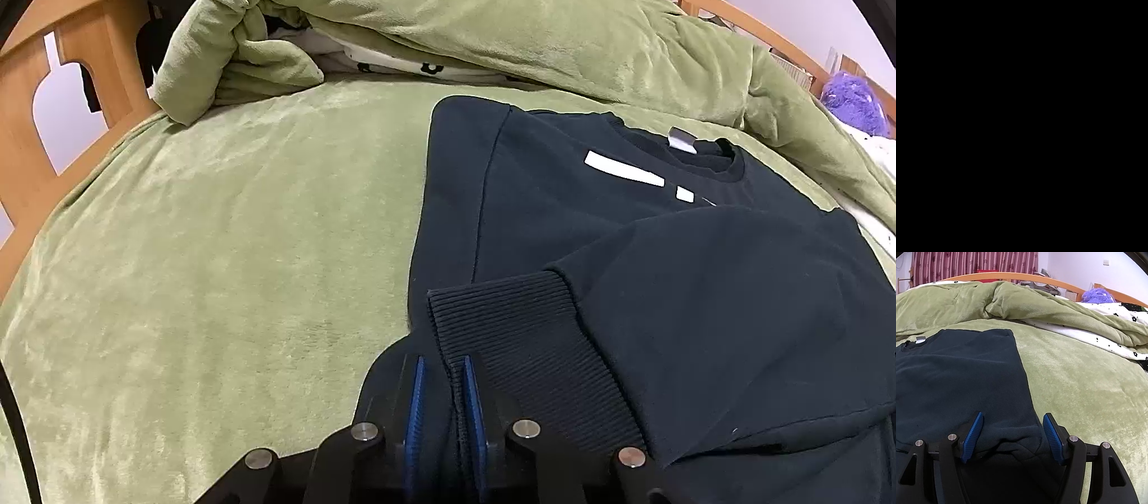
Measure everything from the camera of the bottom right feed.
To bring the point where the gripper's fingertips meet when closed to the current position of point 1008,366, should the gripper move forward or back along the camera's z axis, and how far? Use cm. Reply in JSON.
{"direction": "forward", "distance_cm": 2.4}

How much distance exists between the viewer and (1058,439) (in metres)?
0.075

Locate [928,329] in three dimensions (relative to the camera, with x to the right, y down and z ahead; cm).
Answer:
(-34.9, -19.2, 32.8)

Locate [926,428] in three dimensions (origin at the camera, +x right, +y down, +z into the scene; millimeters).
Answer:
(-101, 53, 88)

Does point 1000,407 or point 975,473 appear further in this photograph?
point 1000,407

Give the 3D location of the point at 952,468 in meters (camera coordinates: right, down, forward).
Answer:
(-0.036, 0.047, 0.041)

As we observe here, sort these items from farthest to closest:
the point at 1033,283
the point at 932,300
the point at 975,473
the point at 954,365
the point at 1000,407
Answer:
the point at 1033,283 → the point at 932,300 → the point at 954,365 → the point at 1000,407 → the point at 975,473

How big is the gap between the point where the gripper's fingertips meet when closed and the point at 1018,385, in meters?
0.035

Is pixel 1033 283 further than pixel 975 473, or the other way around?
pixel 1033 283

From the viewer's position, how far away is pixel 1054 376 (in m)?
0.194

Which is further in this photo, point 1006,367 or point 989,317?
point 989,317

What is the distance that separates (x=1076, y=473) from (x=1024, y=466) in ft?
0.181

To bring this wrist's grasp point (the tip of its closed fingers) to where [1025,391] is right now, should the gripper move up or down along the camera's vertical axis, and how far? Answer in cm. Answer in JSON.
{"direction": "up", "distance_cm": 2.8}

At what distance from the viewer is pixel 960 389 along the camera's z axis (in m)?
0.124

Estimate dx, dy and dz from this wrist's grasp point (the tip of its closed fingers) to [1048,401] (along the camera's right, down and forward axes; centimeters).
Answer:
(4.3, -1.2, 2.6)

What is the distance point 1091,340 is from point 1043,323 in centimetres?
17.4

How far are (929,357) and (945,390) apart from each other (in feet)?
0.282

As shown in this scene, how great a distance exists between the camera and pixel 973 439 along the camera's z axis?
7.7 centimetres

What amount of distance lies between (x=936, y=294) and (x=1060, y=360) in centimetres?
61.3

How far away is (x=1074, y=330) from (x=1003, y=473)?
40.9 centimetres

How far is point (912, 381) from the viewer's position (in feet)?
0.399

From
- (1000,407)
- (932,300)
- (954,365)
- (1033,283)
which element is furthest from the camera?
(1033,283)

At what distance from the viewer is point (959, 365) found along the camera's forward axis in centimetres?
14.3

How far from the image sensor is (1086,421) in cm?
13.3

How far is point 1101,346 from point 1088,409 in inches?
11.98

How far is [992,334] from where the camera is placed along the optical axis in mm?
223

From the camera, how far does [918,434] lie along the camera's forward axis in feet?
0.266
